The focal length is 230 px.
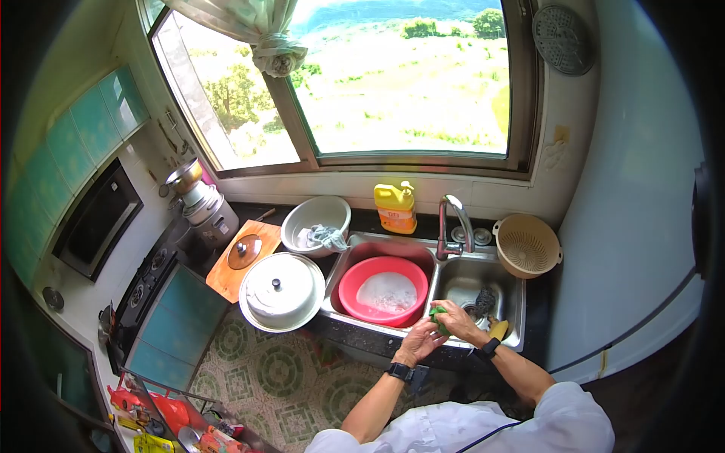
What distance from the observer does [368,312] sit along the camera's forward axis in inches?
35.12

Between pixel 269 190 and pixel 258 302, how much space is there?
2.302 ft

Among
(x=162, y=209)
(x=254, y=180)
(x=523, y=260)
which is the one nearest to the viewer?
(x=523, y=260)

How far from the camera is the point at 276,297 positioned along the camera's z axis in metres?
0.733

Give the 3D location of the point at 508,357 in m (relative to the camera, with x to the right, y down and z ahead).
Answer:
(0.310, 0.282, 0.339)

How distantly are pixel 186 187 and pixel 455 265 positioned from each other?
1.327m

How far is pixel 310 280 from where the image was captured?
80.6cm

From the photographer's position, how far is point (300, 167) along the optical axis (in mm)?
1035

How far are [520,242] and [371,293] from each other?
2.152 ft

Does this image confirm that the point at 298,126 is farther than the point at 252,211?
No

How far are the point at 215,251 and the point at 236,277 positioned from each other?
62.3 cm

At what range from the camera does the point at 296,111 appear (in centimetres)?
80.6

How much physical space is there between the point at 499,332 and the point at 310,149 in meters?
1.015

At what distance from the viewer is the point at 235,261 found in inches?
40.33

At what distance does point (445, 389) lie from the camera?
0.987 meters

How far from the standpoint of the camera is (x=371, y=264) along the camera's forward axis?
0.924m

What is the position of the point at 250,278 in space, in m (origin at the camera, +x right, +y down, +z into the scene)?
(-0.408, 0.220, 0.793)

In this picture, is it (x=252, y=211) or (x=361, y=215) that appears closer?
(x=252, y=211)

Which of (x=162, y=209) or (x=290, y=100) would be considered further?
(x=162, y=209)

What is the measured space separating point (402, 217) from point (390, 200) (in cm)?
8.0

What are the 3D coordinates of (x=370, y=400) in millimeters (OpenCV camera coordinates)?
(26, 366, 368)

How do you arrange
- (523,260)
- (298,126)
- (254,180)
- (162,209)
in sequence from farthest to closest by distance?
(162,209) → (254,180) → (298,126) → (523,260)

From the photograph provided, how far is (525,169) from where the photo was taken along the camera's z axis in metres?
0.634
